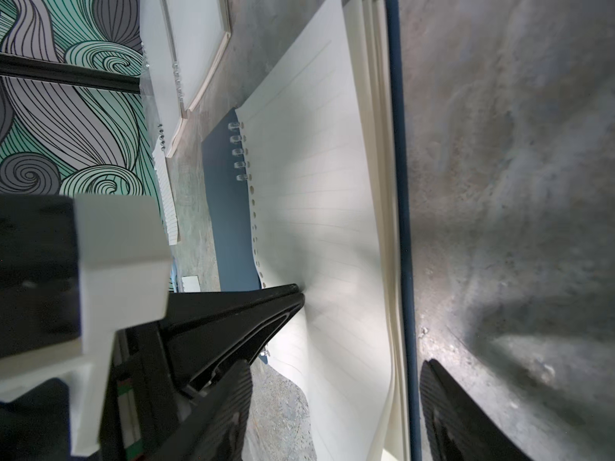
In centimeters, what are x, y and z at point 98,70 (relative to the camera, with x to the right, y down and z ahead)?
(-51.8, -37.4, 69.1)

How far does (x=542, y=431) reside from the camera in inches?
3.22

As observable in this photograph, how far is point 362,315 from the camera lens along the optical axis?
0.142 m

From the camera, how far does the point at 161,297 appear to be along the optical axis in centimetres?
8.7

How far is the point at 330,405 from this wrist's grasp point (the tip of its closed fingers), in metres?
0.102

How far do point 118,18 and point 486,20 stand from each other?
74.4 centimetres

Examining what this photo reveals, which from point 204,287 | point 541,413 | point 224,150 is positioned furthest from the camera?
point 204,287

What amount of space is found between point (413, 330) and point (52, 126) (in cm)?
87.9

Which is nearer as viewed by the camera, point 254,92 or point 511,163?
point 511,163

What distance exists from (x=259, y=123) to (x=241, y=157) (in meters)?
0.042

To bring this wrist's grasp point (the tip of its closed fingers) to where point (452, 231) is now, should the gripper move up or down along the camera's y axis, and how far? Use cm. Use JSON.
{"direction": "up", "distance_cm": 4.9}

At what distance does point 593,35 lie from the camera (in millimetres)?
61

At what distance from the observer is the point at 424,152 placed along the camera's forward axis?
10.2 centimetres

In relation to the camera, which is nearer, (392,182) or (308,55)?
(392,182)

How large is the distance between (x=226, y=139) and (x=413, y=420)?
0.252 meters

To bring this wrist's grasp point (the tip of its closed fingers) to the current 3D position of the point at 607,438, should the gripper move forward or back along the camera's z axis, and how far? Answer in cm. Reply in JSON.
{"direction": "back", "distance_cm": 2.6}

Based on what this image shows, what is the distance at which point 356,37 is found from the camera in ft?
0.393

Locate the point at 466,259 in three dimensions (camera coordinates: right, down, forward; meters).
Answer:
(0.061, 0.010, 0.095)

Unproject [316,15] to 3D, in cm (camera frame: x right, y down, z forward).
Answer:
(0.6, -10.8, 13.9)

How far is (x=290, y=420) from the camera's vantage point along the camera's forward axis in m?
0.232

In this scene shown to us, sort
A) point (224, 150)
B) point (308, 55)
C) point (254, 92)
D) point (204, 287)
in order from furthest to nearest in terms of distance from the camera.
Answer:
1. point (204, 287)
2. point (224, 150)
3. point (254, 92)
4. point (308, 55)

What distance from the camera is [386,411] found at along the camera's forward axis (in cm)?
13.5

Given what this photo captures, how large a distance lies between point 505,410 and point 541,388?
17mm

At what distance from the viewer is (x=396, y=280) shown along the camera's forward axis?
0.118 metres

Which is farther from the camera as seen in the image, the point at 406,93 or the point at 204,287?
the point at 204,287

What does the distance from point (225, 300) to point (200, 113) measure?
0.785 feet

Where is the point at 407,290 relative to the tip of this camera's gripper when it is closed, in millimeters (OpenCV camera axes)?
(38, -24, 22)
